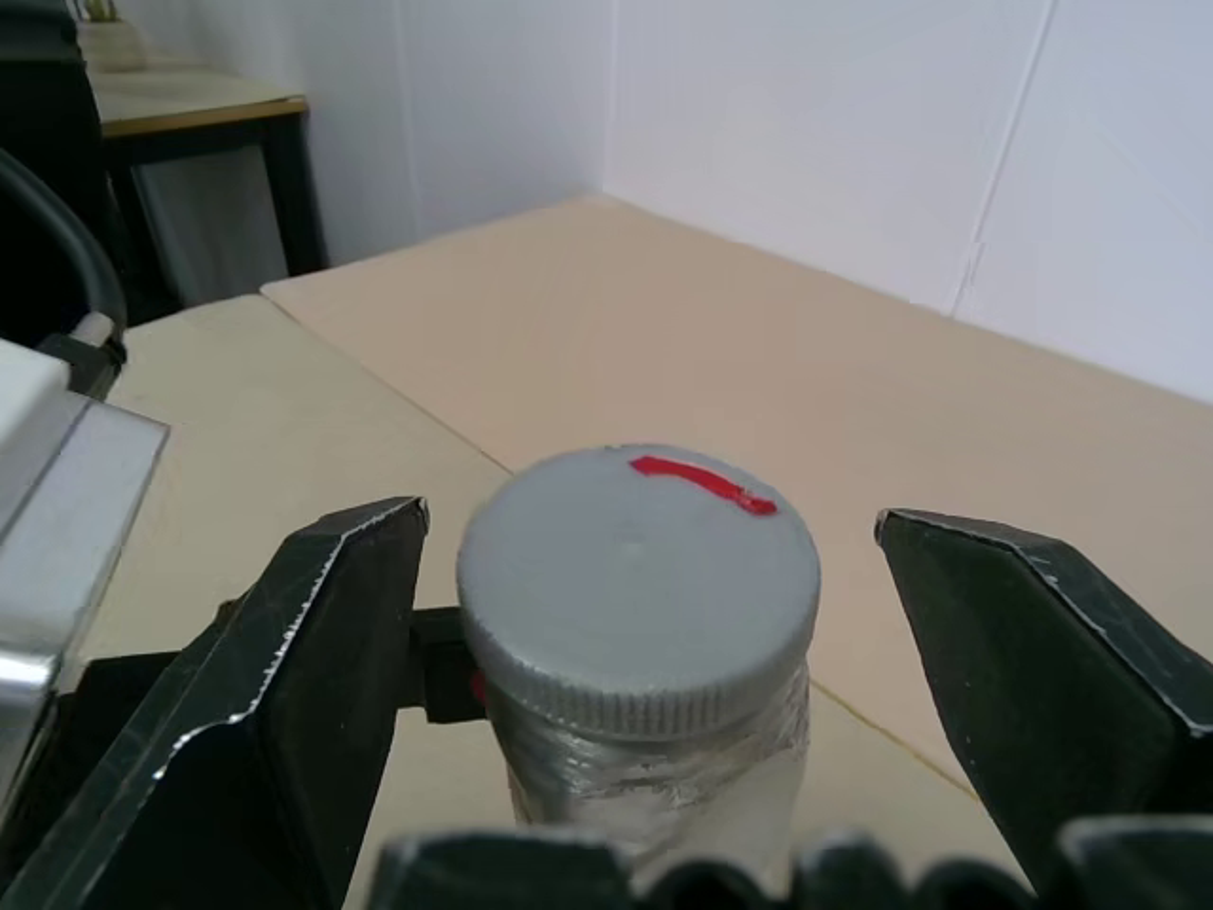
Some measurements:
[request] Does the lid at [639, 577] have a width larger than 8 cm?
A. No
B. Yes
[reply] A.
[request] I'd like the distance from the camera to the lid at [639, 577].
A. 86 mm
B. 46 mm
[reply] A.
